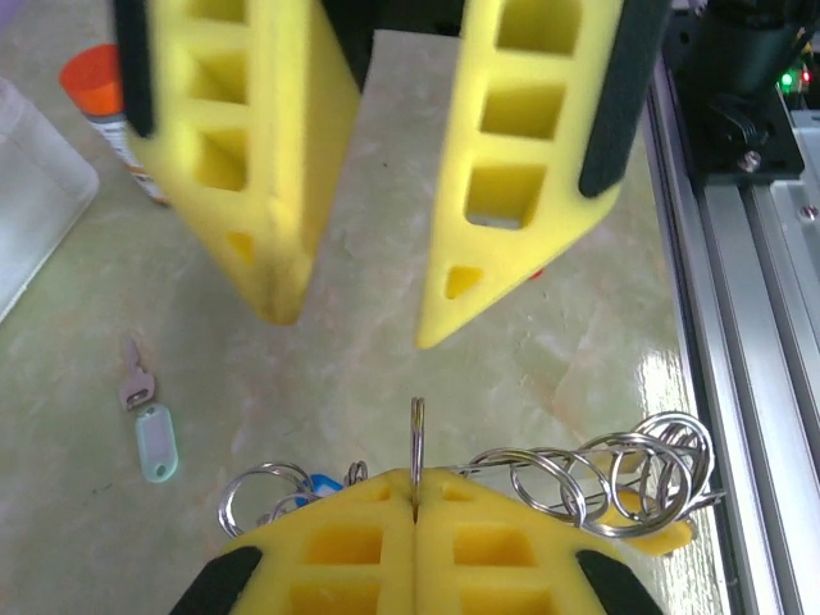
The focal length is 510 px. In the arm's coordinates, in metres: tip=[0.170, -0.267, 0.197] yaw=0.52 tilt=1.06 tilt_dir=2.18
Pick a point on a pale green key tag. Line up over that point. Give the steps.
Pale green key tag: at (155, 442)
Spot straight below the gripper: (471, 555)
Gap right in the picture ≈ -0.187 m
Gap up in the picture ≈ 0.058 m
Picture right, in the arm's axes = (cos(yaw), sin(yaw)) = (cos(0.52), sin(0.52)) = (0.868, 0.497)
Picture up, in the arm's axes = (-sin(yaw), cos(yaw)) = (-0.497, 0.868)
Move = gap right × picture right + gap up × picture up = -0.187 × (0.868, 0.497) + 0.058 × (-0.497, 0.868) = (-0.191, -0.043) m
New position = tip + move = (0.170, -0.267) + (-0.191, -0.043) = (-0.021, -0.310) m
Length of the move = √((-0.191)² + (-0.043)²) = 0.196 m
Lined up before the move (within 0.02 m)? 0.196 ≥ 0.02, so no
